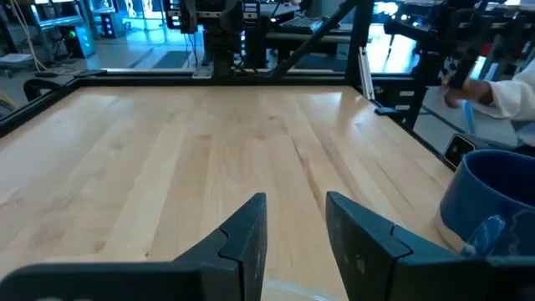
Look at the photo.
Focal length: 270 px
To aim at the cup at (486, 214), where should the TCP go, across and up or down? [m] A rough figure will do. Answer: 0.18 m to the right, 0.08 m down
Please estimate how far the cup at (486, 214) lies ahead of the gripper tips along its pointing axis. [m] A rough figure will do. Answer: 0.11 m
